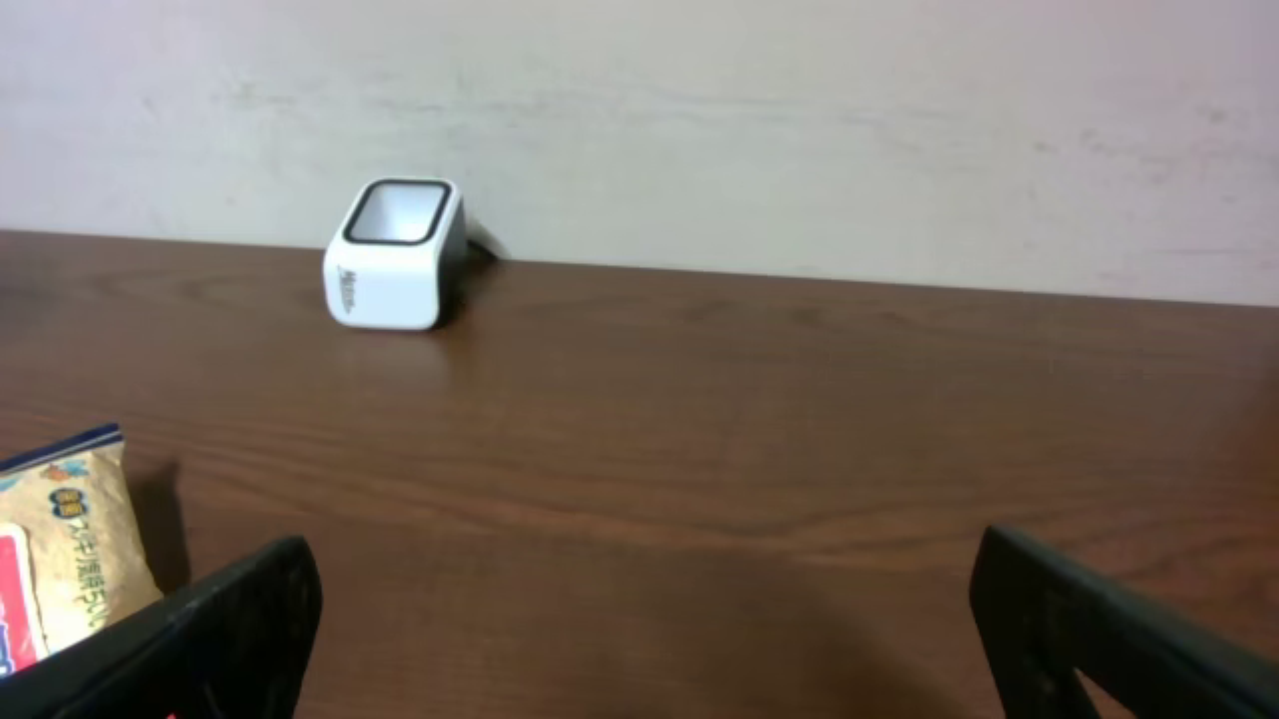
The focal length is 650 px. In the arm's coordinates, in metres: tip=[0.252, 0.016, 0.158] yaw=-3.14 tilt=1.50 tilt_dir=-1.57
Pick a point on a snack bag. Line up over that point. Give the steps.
Snack bag: at (64, 492)
Where the gripper would land: below the picture
Gap right in the picture ~ -0.256 m
Gap up in the picture ~ 0.154 m
Picture right, in the arm's axes = (cos(yaw), sin(yaw)) = (cos(-3.14), sin(-3.14)) = (-1.000, -0.002)
Picture up, in the arm's axes = (-sin(yaw), cos(yaw)) = (0.002, -1.000)
Move = gap right * picture right + gap up * picture up = -0.256 * (-1.000, -0.002) + 0.154 * (0.002, -1.000) = (0.256, -0.153) m
Target = tip + move = (0.252, 0.016) + (0.256, -0.153) = (0.508, -0.137) m
Distance to move = sqrt(0.256**2 + (-0.153)**2) = 0.298 m
Already lined up (within 0.02 m)? 0.298 >= 0.02, so no
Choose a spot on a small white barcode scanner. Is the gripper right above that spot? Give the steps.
Small white barcode scanner: at (396, 248)
Where the gripper would land: below the picture
Gap right in the picture ~ -0.178 m
Gap up in the picture ~ 0.387 m
Picture right, in the arm's axes = (cos(yaw), sin(yaw)) = (cos(-3.14), sin(-3.14)) = (-1.000, -0.002)
Picture up, in the arm's axes = (-sin(yaw), cos(yaw)) = (0.002, -1.000)
Move = gap right * picture right + gap up * picture up = -0.178 * (-1.000, -0.002) + 0.387 * (0.002, -1.000) = (0.179, -0.387) m
Target = tip + move = (0.252, 0.016) + (0.179, -0.387) = (0.431, -0.371) m
Distance to move = sqrt(0.179**2 + (-0.387)**2) = 0.426 m
Lined up (within 0.02 m)? 0.426 >= 0.02, so no
